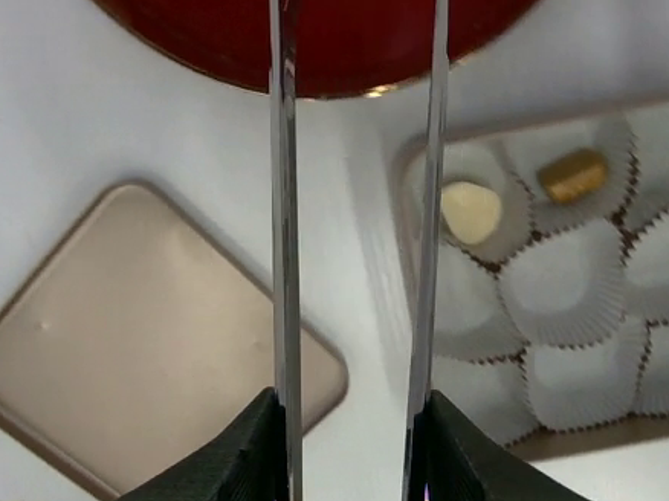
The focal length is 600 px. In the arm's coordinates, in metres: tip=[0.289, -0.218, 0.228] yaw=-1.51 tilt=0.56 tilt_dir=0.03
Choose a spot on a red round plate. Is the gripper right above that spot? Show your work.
Red round plate: pixel (365, 14)
Where the gripper would land: (347, 249)
Gap right in the picture ≈ 0.010 m
Gap up in the picture ≈ 0.124 m
Picture right, in the arm's axes = (cos(yaw), sin(yaw)) = (cos(-1.51), sin(-1.51)) = (0.061, -0.998)
Picture up, in the arm's axes = (-sin(yaw), cos(yaw)) = (0.998, 0.061)
Move = gap right * picture right + gap up * picture up = 0.010 * (0.061, -0.998) + 0.124 * (0.998, 0.061) = (0.124, -0.002) m
Goal = tip + move = (0.289, -0.218) + (0.124, -0.002) = (0.413, -0.220) m
Distance to move = sqrt(0.124^2 + (-0.002)^2) = 0.124 m
Lined up (within 0.02 m)? 0.124 >= 0.02, so no
